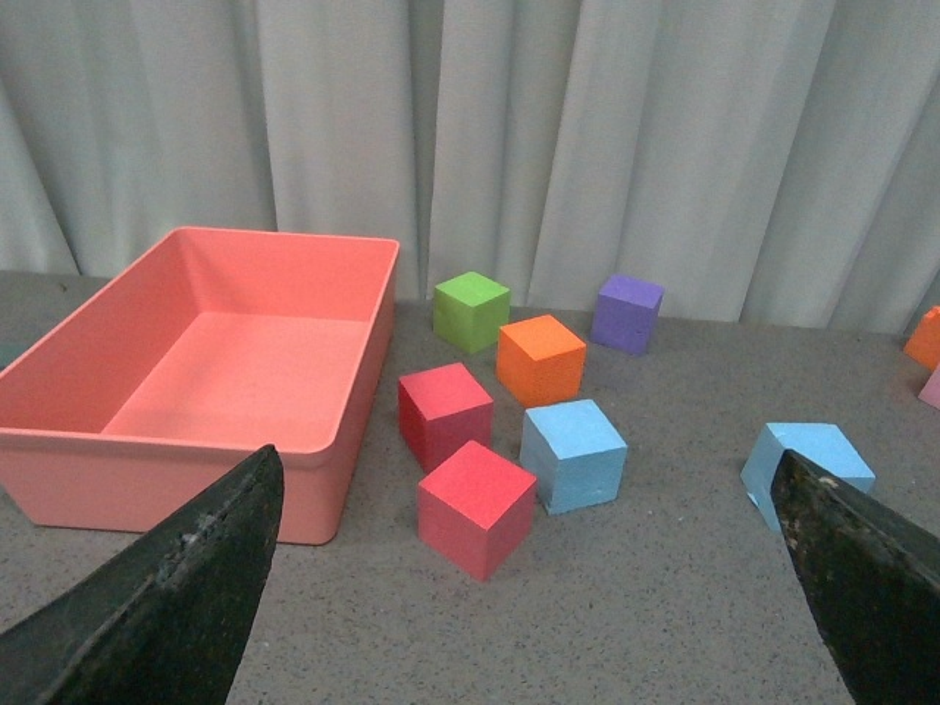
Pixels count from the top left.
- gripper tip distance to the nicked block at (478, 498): 291 mm
